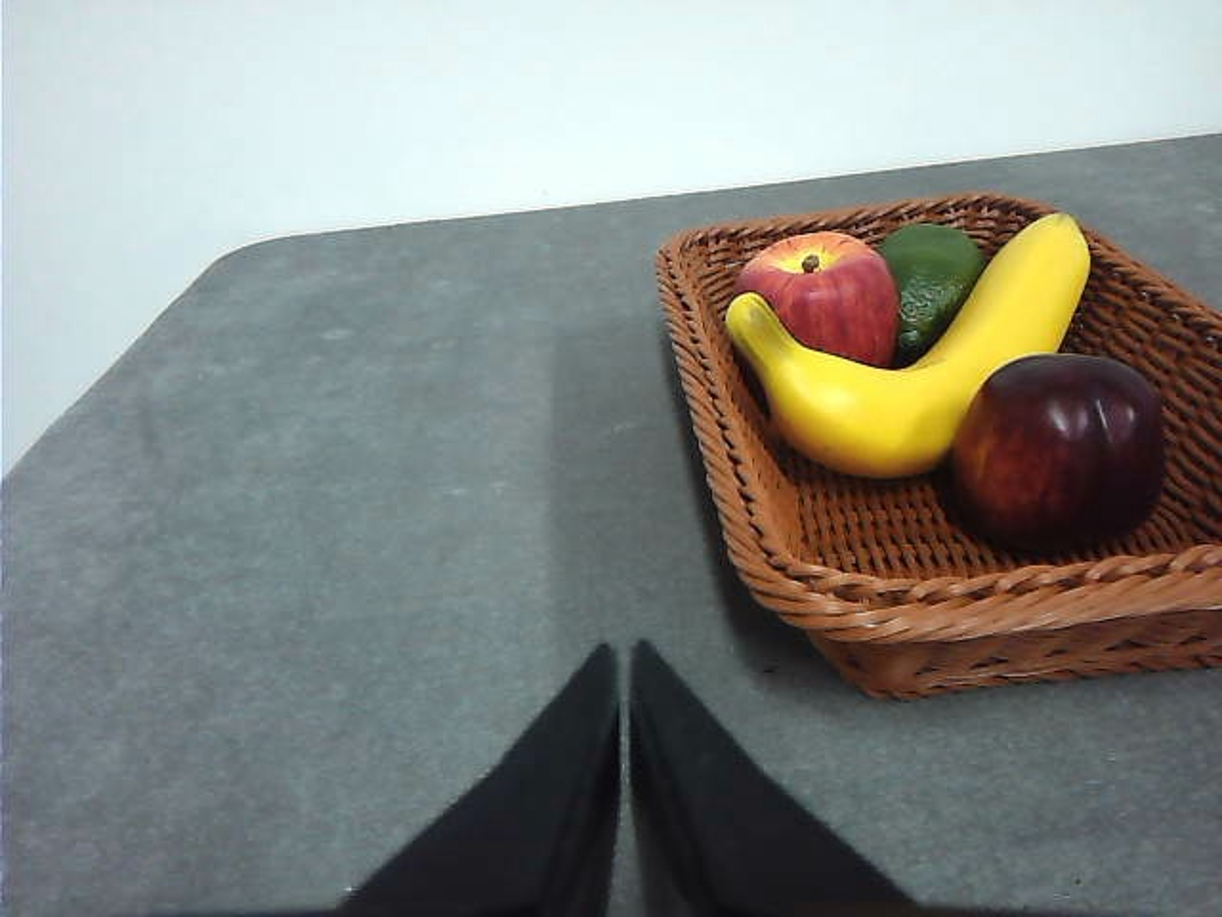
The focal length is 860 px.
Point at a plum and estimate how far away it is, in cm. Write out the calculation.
Pixel: (1060, 449)
Edges: (1056, 354), (1056, 551)
Size in the image = 551 - 354 = 197 px
True size ≈ 6.2 cm
Distance from the camera = focal length · true size / size in the image = 860 · 6.2 / 197 = 27.1 cm
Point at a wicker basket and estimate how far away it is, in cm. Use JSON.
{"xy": [841, 602], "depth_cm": 20.8}
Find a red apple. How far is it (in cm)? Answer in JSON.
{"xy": [825, 295], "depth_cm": 33.5}
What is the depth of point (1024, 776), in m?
0.234
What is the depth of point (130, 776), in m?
0.260
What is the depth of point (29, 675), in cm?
30.0
